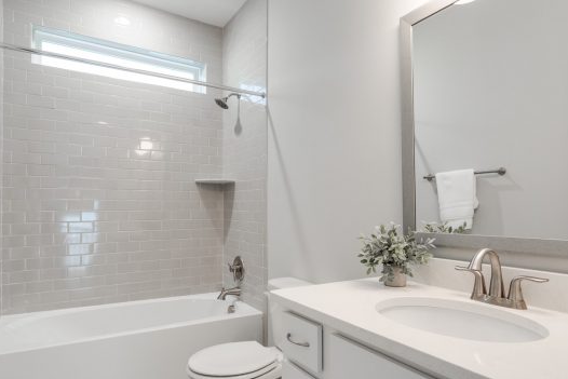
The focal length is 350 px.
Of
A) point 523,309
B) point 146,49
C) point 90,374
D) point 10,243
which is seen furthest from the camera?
point 146,49

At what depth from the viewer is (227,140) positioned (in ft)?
10.7

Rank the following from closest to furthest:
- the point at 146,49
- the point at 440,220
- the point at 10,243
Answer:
the point at 440,220 → the point at 10,243 → the point at 146,49

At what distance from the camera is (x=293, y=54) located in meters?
2.37

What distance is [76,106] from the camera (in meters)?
2.75

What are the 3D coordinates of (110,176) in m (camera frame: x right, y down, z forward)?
(-1.41, -0.10, 2.86)

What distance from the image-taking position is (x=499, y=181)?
1.17 metres

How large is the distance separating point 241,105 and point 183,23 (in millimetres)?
989

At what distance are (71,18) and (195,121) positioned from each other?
1198 millimetres

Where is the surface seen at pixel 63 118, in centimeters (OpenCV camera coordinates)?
(-169, -54, 270)

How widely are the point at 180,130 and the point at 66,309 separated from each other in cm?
170

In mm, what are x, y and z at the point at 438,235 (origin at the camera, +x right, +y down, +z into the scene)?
(596, 179, 1334)

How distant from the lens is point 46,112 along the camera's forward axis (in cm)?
265

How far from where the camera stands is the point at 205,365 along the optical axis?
1.74 m

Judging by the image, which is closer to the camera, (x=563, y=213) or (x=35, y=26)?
(x=563, y=213)

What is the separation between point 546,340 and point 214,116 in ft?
9.97

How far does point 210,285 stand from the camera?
3247mm

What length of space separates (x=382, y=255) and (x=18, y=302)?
8.63ft

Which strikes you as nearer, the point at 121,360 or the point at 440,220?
the point at 440,220

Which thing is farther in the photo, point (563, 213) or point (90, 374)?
point (90, 374)

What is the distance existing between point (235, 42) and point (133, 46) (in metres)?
0.88

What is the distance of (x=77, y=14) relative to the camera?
2.80 metres

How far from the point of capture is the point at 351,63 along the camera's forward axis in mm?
1837
